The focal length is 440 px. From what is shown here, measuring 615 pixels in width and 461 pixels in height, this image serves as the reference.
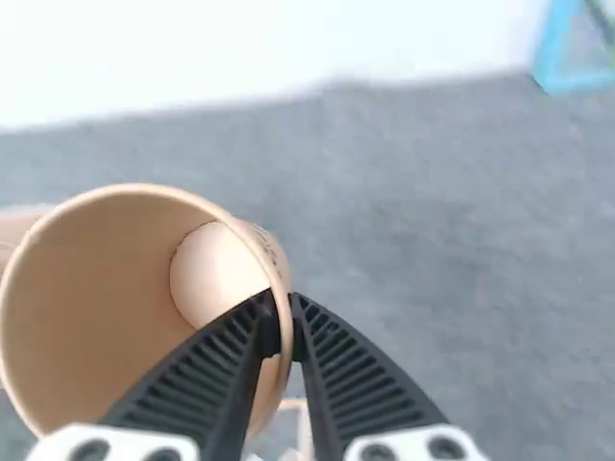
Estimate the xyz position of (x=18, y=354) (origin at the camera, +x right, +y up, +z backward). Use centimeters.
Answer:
(-8.7, -3.9, -13.3)

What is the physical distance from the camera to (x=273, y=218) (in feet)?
1.302

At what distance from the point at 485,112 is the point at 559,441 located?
29.1 cm

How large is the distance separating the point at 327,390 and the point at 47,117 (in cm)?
50.7

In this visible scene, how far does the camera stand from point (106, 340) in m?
0.163

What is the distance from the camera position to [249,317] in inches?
4.48

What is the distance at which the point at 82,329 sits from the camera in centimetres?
15.5

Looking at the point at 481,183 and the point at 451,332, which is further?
the point at 481,183

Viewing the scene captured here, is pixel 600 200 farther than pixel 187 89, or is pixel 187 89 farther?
pixel 187 89

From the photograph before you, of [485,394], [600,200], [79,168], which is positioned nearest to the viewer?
[485,394]

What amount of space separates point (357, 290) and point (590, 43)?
1.298 ft

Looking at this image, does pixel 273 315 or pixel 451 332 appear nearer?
pixel 273 315

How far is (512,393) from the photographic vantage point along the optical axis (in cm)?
31.9

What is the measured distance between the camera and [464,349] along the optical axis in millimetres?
335

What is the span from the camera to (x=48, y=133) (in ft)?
1.542

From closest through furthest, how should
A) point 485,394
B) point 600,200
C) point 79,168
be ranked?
point 485,394, point 600,200, point 79,168

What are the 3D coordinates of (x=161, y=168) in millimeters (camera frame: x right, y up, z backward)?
(-141, 57, -435)

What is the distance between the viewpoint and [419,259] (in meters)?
0.368

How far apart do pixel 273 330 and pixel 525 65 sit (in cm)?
46.5

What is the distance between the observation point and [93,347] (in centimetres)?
15.8

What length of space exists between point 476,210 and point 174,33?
0.331 m

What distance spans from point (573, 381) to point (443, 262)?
124mm

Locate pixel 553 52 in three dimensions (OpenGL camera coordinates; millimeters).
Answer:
(266, 185, -467)
